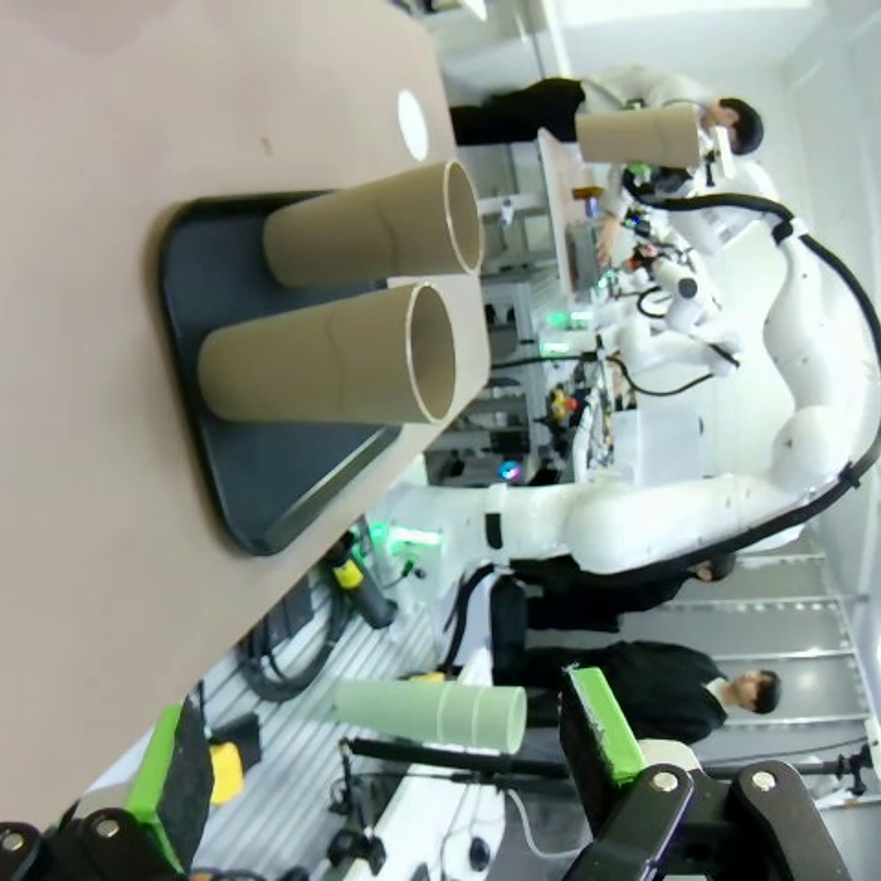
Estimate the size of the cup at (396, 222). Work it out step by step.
Actual size ≈ 17.0 cm
Opposite edges: (262, 235), (478, 215)
Size in the image = √((478 − 262)² + (235 − 215)²) = 217 px
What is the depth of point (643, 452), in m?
2.369
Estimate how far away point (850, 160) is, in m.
3.031
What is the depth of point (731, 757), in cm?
282.1
